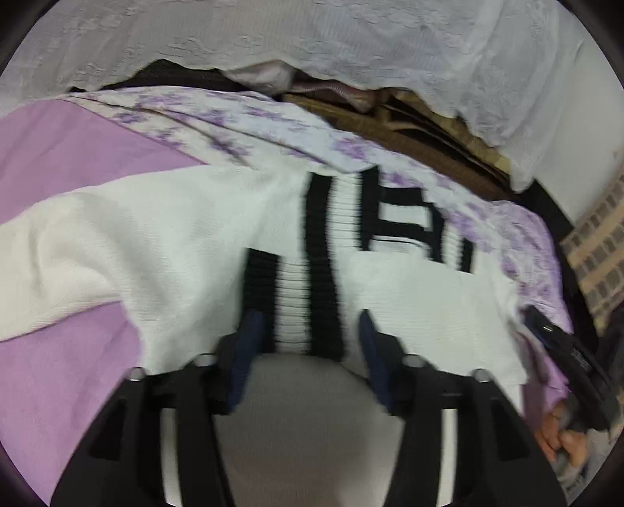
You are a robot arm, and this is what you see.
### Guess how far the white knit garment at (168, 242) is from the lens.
13.5cm

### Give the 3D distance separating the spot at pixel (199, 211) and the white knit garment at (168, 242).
3.4cm

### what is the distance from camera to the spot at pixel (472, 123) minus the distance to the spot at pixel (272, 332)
22.8cm

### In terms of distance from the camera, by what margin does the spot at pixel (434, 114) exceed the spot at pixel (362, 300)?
22.0cm

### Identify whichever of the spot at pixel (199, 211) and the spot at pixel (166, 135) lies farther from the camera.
the spot at pixel (166, 135)

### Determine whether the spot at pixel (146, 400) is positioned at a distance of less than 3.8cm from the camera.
no

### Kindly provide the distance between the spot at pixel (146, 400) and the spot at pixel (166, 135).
24.5cm

